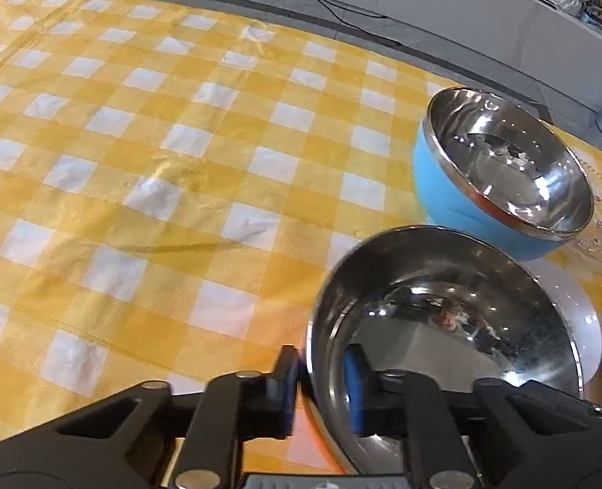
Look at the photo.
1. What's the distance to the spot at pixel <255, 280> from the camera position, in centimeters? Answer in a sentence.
The z-distance from the camera to the spot at pixel <255, 280> is 23.9 centimeters.
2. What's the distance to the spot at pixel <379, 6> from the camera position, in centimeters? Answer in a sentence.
The z-distance from the camera to the spot at pixel <379, 6> is 139.5 centimeters.
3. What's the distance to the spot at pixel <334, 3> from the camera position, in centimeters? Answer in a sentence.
The z-distance from the camera to the spot at pixel <334, 3> is 140.2 centimeters.
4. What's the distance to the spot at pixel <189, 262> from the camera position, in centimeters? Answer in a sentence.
The z-distance from the camera to the spot at pixel <189, 262> is 23.6 centimeters.
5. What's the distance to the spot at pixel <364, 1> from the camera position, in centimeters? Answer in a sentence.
The z-distance from the camera to the spot at pixel <364, 1> is 139.0 centimeters.
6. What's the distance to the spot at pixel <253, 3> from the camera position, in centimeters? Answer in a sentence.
The z-distance from the camera to the spot at pixel <253, 3> is 128.4 centimeters.
